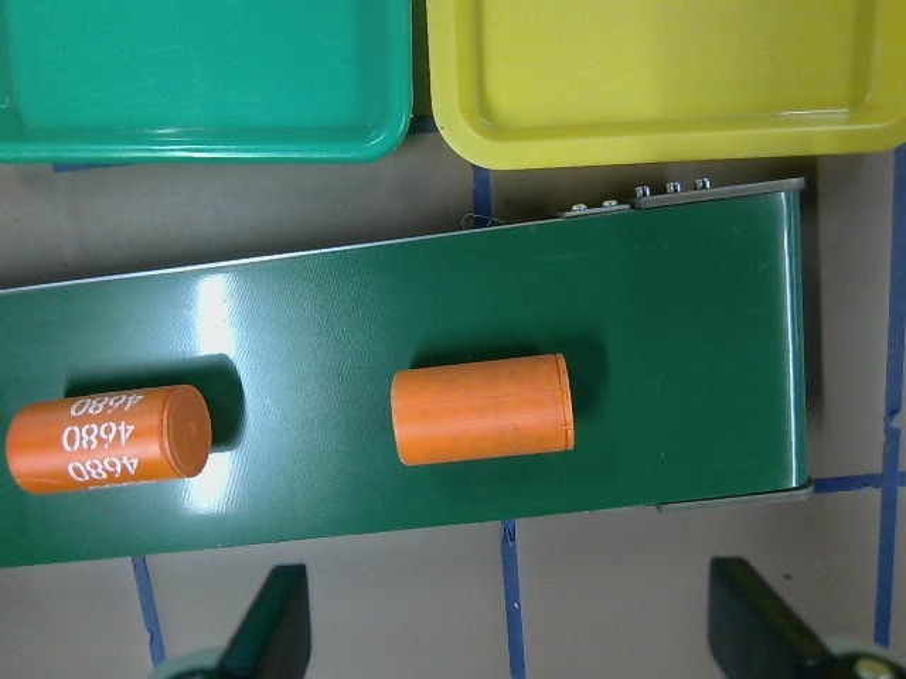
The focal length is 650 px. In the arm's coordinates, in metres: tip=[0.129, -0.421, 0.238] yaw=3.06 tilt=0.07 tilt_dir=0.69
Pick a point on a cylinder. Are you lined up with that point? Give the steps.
Cylinder: at (491, 409)
Going straight down, the gripper lands at: (498, 425)
Offset right in the image ≈ -0.003 m
Offset up in the image ≈ 0.008 m
Image right, in the arm's axes = (cos(yaw), sin(yaw)) = (cos(3.06), sin(3.06)) = (-0.997, 0.082)
Image up, in the arm's axes = (-sin(yaw), cos(yaw)) = (-0.082, -0.997)
Move = offset right × image right + offset up × image up = -0.003 × (-0.997, 0.082) + 0.008 × (-0.082, -0.997) = (0.002, -0.008) m
New position = tip + move = (0.129, -0.421) + (0.002, -0.008) = (0.131, -0.429) m
Length of the move = √(0.002² + (-0.008)²) = 0.008 m
Lined up (within 0.02 m)? 0.008 < 0.02, so yes
